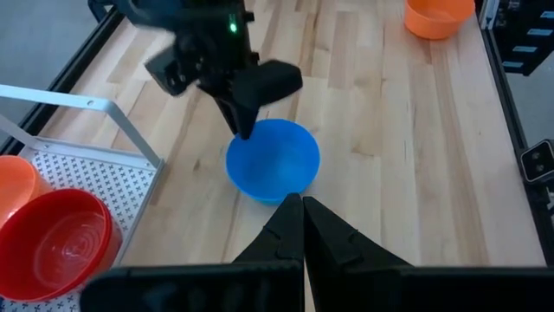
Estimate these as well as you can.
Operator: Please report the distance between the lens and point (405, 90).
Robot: 18.1 in.
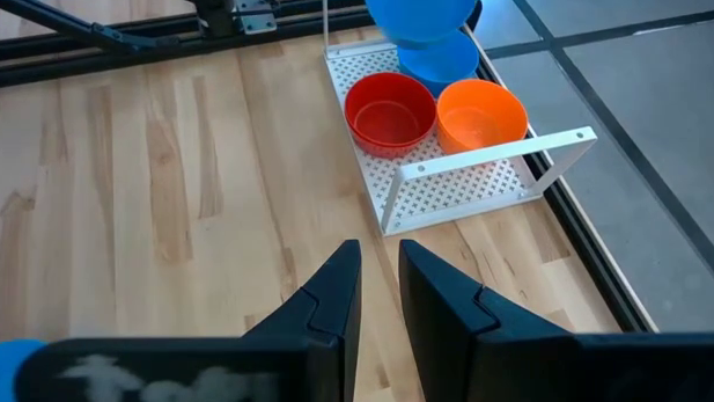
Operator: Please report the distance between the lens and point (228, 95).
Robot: 21.4 in.
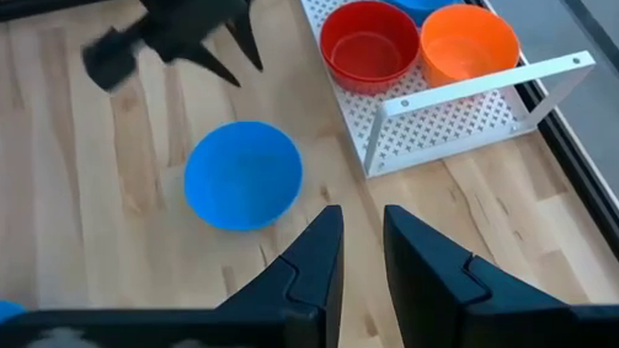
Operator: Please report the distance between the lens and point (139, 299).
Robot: 16.2 in.
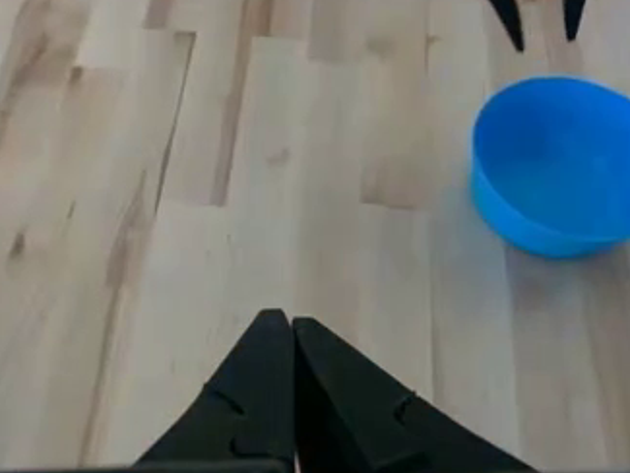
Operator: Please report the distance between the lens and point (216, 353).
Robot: 14.1 in.
